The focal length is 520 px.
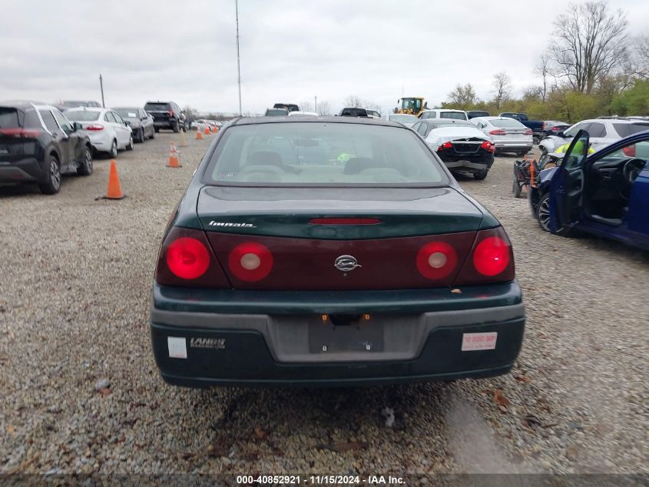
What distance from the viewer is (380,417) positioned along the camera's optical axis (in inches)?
109

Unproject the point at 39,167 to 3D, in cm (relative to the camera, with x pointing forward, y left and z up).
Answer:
(889, 490, 131)

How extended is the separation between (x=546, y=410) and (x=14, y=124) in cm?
913

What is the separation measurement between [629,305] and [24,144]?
29.5ft

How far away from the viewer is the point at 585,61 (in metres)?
55.2

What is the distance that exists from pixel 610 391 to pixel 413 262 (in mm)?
1649

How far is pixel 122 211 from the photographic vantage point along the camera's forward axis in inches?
329

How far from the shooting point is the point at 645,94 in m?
33.5

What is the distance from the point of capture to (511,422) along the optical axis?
2732 millimetres

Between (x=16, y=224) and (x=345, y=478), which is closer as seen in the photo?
(x=345, y=478)

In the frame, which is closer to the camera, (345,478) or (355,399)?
(345,478)

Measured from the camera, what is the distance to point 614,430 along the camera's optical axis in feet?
8.70

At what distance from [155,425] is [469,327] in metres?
1.66

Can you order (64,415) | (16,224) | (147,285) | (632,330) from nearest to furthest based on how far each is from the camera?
(64,415)
(632,330)
(147,285)
(16,224)

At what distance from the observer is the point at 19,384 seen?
302 centimetres

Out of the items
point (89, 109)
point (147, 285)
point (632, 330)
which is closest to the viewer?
point (632, 330)

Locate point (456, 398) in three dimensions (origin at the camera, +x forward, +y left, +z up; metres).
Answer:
(2.97, -0.76, -0.89)

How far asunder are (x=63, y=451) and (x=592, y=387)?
114 inches

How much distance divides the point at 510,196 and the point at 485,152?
6.68ft

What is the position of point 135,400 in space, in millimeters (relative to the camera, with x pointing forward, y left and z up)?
(2881, 1053, -873)

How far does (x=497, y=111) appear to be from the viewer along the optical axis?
2126 inches

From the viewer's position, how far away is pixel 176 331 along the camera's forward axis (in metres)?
2.22

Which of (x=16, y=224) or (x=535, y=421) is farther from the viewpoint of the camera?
(x=16, y=224)
